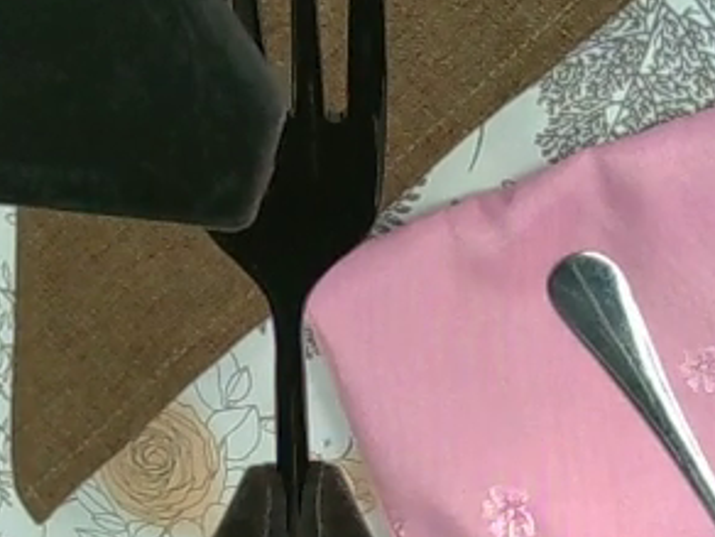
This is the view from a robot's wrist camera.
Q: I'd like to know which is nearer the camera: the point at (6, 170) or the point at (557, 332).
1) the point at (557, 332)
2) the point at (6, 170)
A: 2
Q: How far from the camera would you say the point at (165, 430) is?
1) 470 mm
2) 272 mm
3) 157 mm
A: 2
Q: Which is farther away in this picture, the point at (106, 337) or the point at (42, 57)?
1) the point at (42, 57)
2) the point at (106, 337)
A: 2
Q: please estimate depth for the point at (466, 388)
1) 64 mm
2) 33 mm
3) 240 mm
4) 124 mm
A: 3
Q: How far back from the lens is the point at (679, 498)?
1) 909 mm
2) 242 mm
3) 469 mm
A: 2
